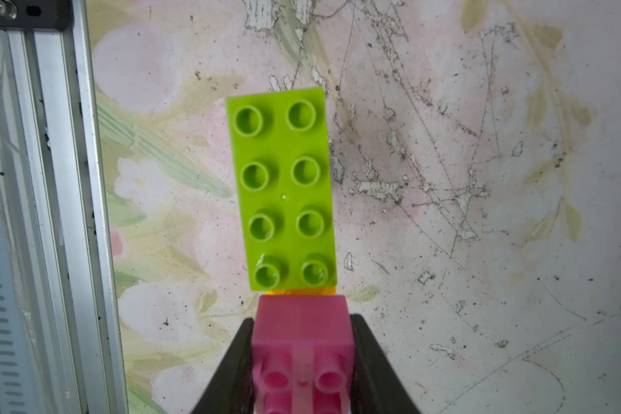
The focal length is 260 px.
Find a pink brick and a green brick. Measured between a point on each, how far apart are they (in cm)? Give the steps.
Pink brick: at (303, 338), depth ≈ 7.9 cm
Green brick: at (276, 123), depth ≈ 8.3 cm
Difference in the image plane ≈ 6.2 cm
Depth difference = 8.3 − 7.9 = 0.4 cm
Distance = √(difference in the image plane² + depth difference²) = √(6.2² + 0.4²) = 6.2 cm
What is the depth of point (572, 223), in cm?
19.9
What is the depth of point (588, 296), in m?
0.21
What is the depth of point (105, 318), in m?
0.24
